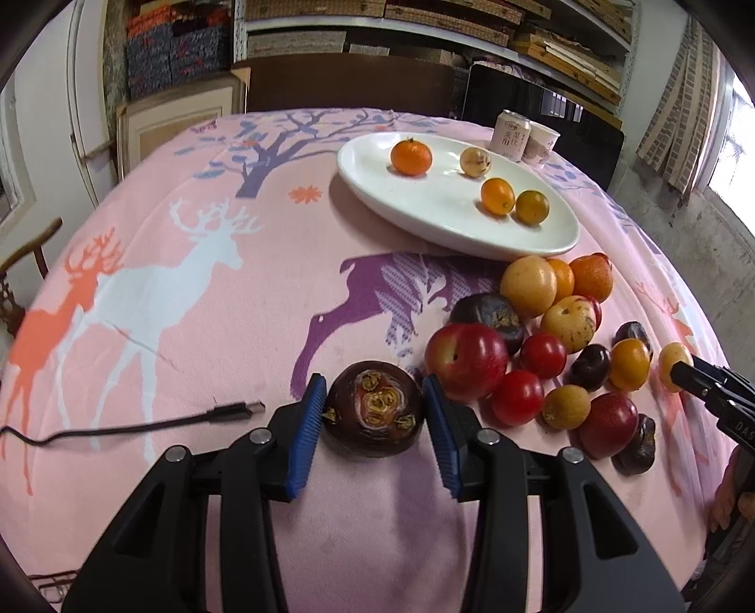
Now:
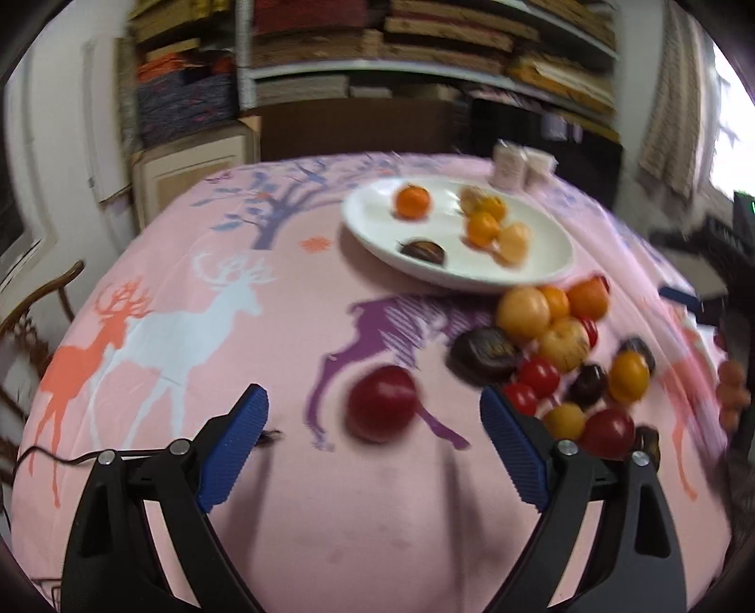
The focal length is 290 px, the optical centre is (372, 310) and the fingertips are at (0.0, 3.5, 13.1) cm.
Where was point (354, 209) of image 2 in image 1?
[349, 160]
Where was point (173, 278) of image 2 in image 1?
[147, 229]
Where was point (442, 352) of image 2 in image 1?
[441, 317]
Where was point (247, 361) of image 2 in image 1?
[225, 321]
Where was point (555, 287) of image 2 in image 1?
[561, 260]
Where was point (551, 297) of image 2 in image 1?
[558, 270]
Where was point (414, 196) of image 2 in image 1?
[413, 151]
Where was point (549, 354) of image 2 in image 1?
[556, 330]
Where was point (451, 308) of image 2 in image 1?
[451, 271]
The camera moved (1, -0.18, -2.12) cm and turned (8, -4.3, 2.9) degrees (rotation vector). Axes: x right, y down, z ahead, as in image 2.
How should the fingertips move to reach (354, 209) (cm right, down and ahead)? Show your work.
Same point in image 1: (349, 160)
Lens distortion: too large to triangulate
Estimated depth ≈ 29.6 cm
Right of the camera ≈ -2.0 cm
Down from the camera ≈ -10.8 cm
From the fingertips = (right, down, depth) - fingertips = (-2.0, -10.8, 29.6) - (0.0, 3.5, 13.1) = (-2.0, -14.3, 16.5) cm
Would the fingertips close on that exact spot? no
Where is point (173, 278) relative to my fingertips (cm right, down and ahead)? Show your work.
Same point in image 1: (147, 229)
Lens distortion: too large to triangulate
Estimated depth ≈ 24.0 cm
Right of the camera ≈ -19.9 cm
Down from the camera ≈ -3.2 cm
From the fingertips = (right, down, depth) - fingertips = (-19.9, -3.2, 24.0) - (0.0, 3.5, 13.1) = (-19.9, -6.7, 10.9) cm
Would the fingertips close on that exact spot? no
